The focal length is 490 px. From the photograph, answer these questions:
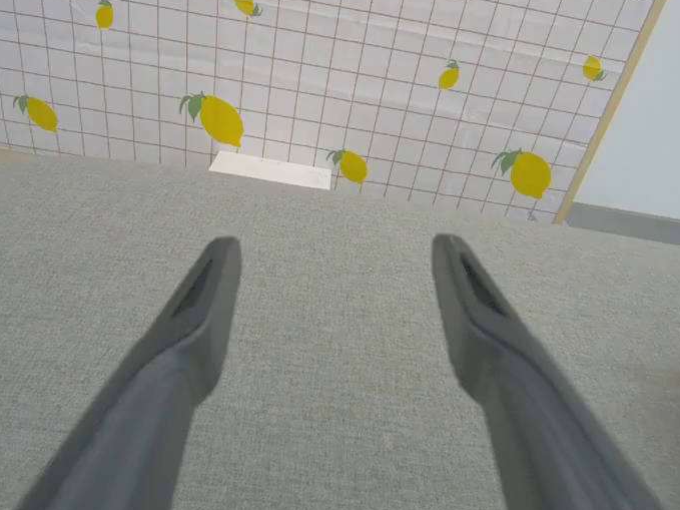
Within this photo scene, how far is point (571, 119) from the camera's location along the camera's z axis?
0.87 metres

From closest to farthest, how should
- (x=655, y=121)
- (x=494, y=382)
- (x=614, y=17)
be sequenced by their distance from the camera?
(x=494, y=382) < (x=614, y=17) < (x=655, y=121)

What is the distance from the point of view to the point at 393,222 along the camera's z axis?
0.40 meters

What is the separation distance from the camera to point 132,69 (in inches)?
32.42

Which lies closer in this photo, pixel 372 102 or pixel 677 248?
pixel 677 248

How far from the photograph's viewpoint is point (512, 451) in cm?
8.6

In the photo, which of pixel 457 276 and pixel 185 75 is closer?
pixel 457 276

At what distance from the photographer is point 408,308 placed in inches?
12.02

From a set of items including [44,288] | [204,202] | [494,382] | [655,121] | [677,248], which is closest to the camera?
[494,382]

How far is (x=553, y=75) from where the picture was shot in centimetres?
82.4

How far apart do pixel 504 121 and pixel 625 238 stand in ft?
1.59

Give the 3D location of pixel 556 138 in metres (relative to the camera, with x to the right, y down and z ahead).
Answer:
(0.386, -0.209, 0.887)

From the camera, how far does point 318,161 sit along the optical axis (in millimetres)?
926

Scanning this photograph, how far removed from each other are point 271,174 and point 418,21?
35.6cm

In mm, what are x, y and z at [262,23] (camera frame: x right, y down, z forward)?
(-127, -381, 779)

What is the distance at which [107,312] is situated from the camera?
0.27m

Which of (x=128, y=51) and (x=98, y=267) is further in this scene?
(x=128, y=51)

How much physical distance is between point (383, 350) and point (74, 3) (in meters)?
0.81

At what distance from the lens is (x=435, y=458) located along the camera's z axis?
226mm

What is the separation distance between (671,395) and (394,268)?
0.562 ft

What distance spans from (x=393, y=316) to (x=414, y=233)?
10.9 cm

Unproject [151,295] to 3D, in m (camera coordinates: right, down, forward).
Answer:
(-0.108, 0.023, 0.279)

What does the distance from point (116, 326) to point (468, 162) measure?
78.0 cm
